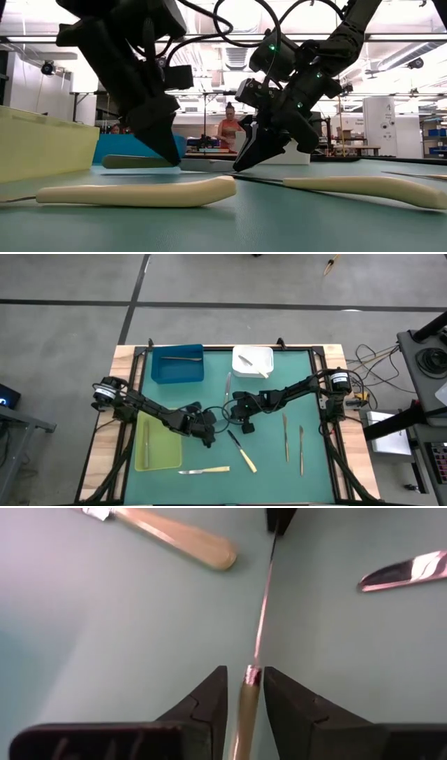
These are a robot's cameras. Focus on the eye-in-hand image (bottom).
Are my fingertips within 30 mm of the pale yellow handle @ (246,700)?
yes

